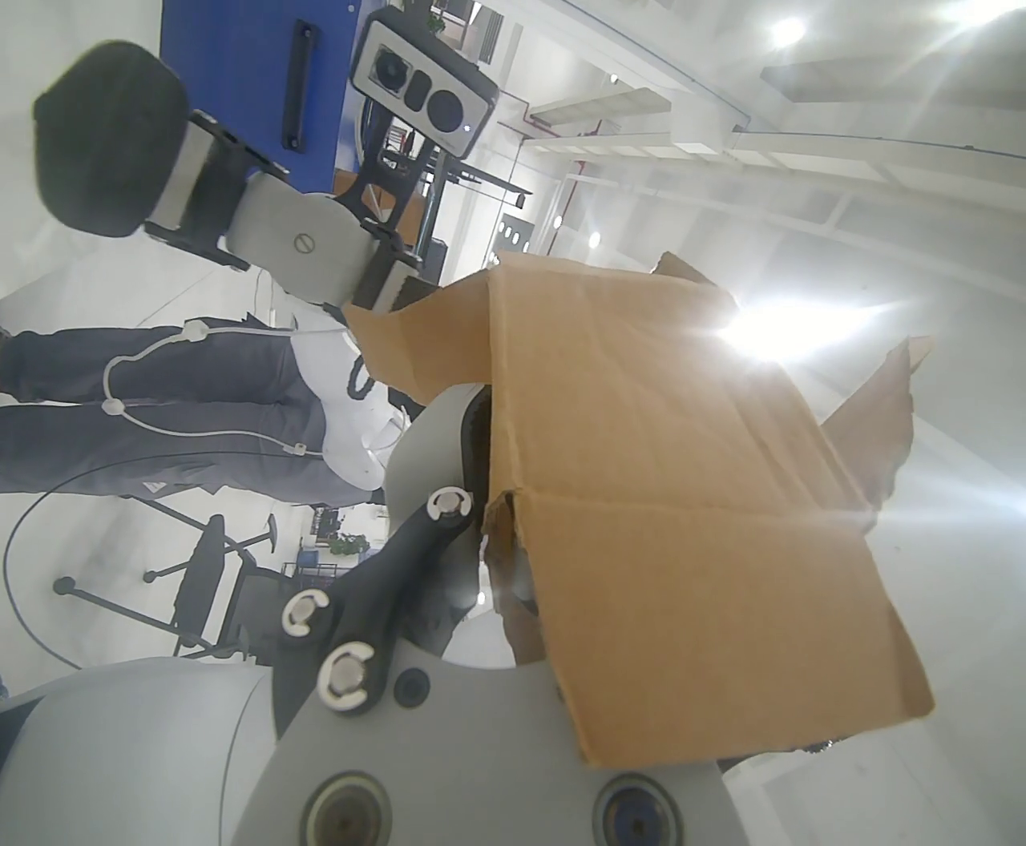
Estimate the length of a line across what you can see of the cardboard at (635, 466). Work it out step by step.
Actual size ≈ 12.4 cm
Edge pixels: (518, 255), (792, 746)
Size in pixels = √((792 - 518)² + (746 - 255)²) = 562 px
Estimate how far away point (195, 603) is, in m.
1.481
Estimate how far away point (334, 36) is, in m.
0.419
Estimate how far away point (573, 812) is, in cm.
4.6
